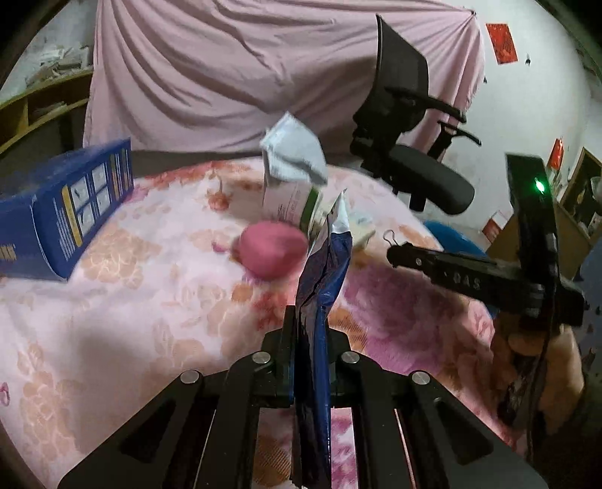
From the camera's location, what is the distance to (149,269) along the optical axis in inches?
5.82

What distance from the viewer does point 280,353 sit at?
8.0cm

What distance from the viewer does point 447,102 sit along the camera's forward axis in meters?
0.848

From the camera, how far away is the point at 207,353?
4.59 inches

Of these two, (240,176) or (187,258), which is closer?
(187,258)

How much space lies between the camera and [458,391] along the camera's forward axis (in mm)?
119

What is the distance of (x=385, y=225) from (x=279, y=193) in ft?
0.523

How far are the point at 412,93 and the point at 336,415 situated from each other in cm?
62.9

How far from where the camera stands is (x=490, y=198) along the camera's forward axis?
5.050ft

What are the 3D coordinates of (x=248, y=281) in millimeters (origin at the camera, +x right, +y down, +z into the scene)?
(-38, 20, 161)

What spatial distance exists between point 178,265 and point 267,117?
3.088 feet

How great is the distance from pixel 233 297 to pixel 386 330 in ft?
0.361

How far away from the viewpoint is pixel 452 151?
46.57 inches

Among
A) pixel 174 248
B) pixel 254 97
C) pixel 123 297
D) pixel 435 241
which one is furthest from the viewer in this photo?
pixel 254 97

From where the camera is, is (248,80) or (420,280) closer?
(420,280)

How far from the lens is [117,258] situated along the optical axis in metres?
0.147

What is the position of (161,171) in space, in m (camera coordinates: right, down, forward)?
(-0.725, -0.427, 0.980)

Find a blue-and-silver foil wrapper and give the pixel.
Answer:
(324,271)
